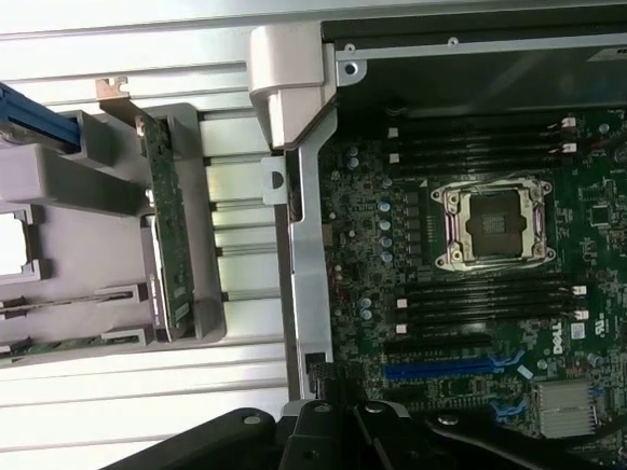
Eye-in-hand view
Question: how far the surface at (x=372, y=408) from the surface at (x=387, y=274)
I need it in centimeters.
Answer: 24.7 centimeters

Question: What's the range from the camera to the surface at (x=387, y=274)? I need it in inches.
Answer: 13.9 inches

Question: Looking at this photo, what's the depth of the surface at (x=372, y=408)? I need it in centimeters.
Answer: 11.1 centimeters

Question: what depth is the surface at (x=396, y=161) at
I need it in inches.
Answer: 13.2 inches

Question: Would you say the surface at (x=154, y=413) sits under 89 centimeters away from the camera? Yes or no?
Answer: yes

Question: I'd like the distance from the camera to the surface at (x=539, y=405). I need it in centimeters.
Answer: 35.0 centimeters

